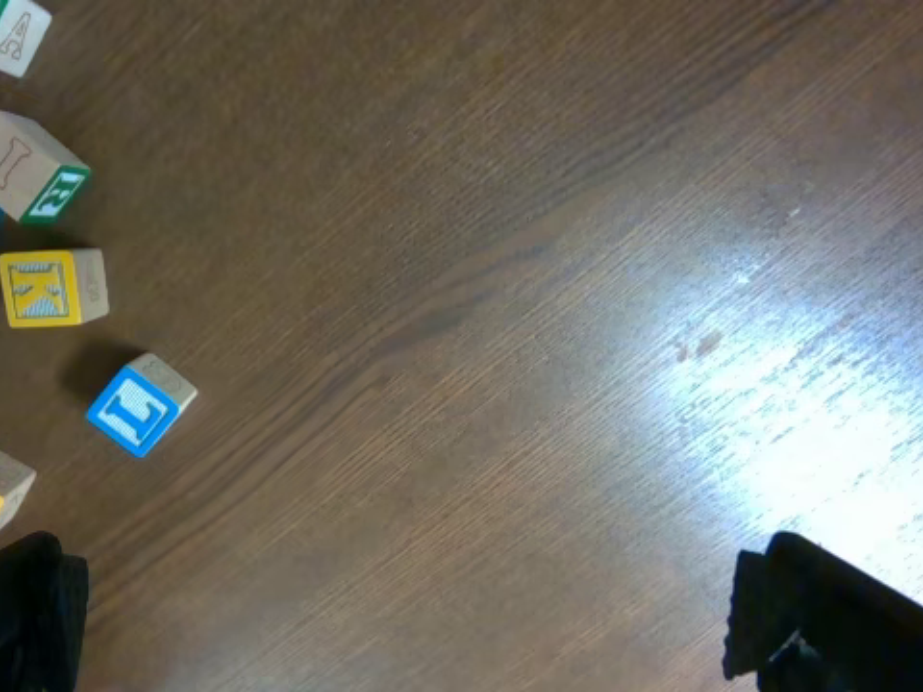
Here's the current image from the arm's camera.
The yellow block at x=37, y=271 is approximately 3.0 cm in width.
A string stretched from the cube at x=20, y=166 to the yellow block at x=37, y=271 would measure 4.2 cm.
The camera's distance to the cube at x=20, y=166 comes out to 24.5 cm.
